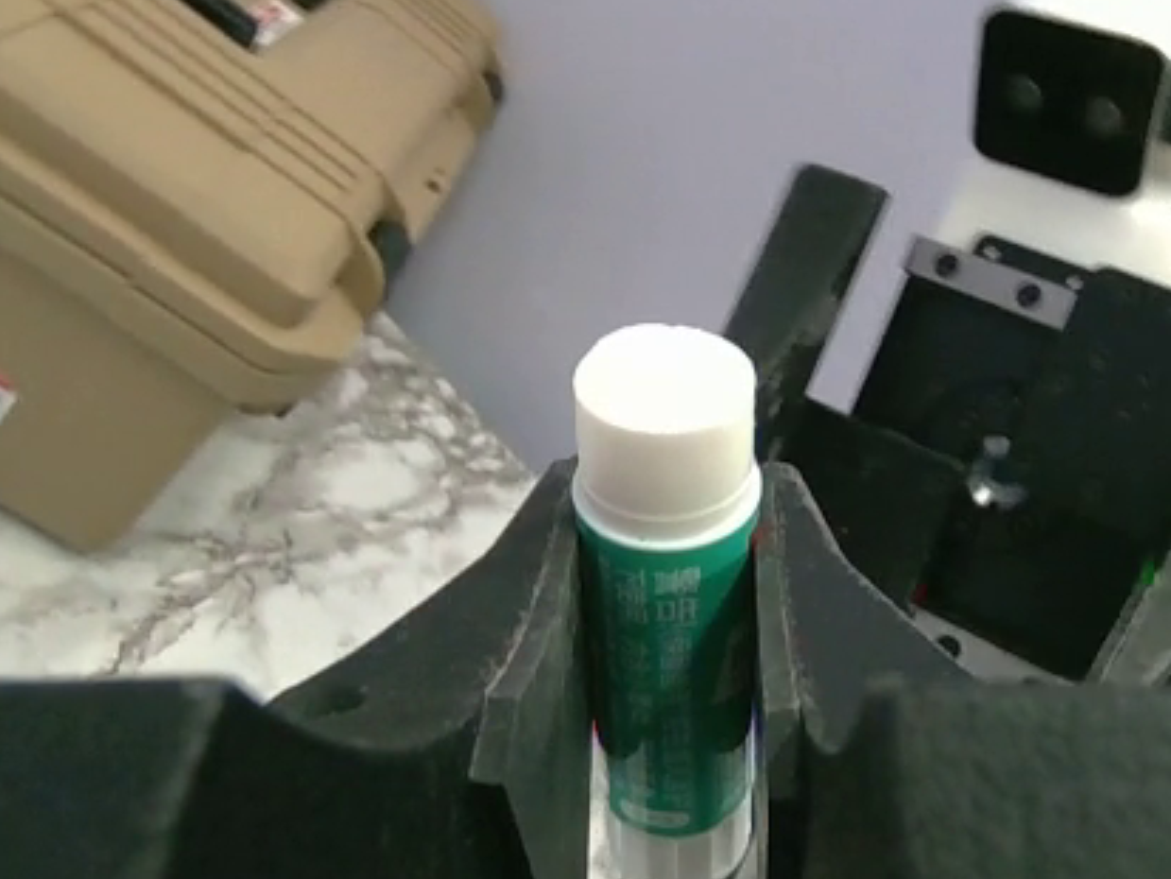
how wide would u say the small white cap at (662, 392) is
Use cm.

1.7 cm or so.

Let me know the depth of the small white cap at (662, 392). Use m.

I'd say 0.109 m.

